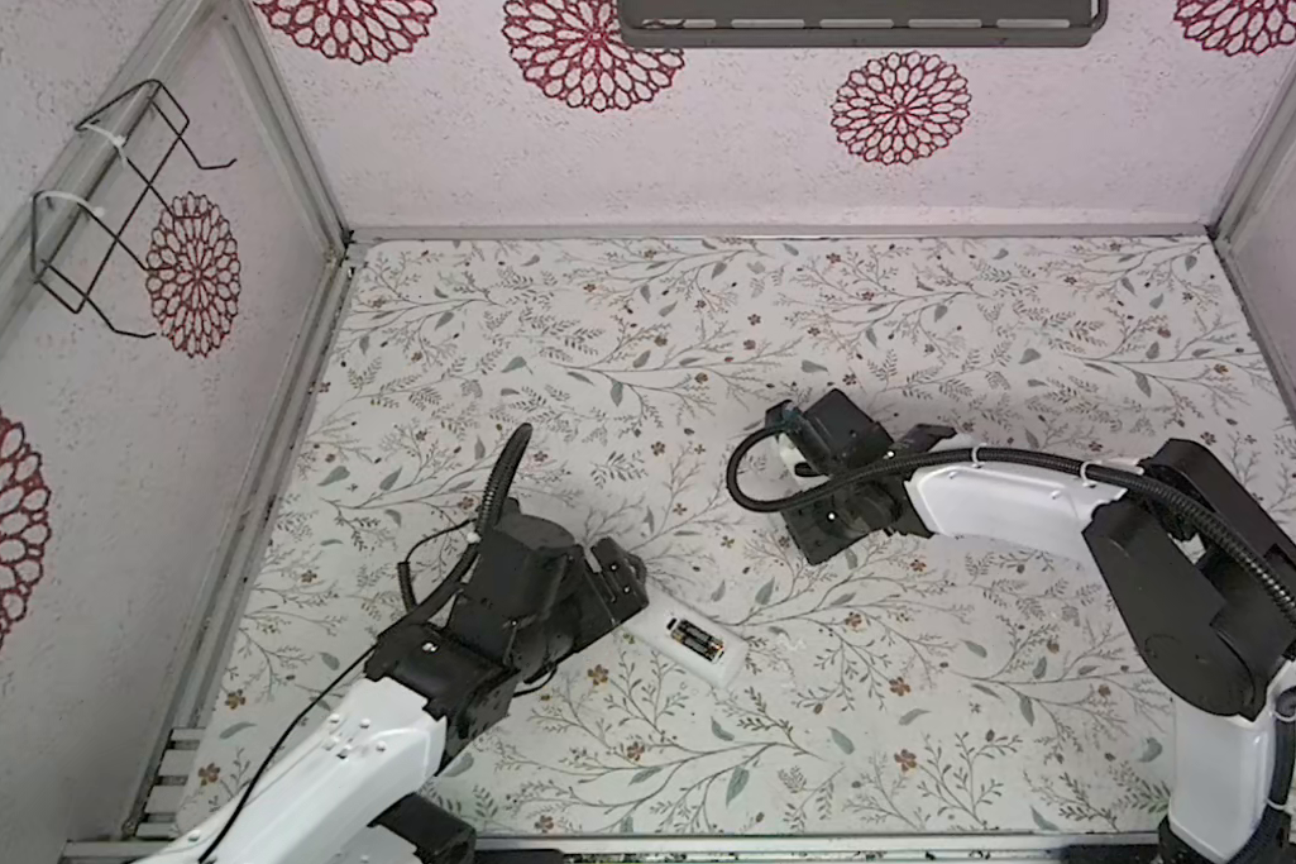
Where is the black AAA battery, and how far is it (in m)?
(696, 638), 0.877 m
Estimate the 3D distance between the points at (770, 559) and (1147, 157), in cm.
71.4
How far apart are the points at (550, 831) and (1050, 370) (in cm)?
71.2
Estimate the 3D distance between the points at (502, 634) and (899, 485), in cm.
29.9
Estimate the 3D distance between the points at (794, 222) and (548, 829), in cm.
77.8
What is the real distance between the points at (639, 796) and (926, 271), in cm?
69.5
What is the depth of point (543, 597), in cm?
67.5
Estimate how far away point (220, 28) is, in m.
1.003
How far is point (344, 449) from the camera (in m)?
1.030
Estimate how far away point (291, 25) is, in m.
1.043
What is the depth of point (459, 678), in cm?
60.2
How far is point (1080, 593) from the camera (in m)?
0.924
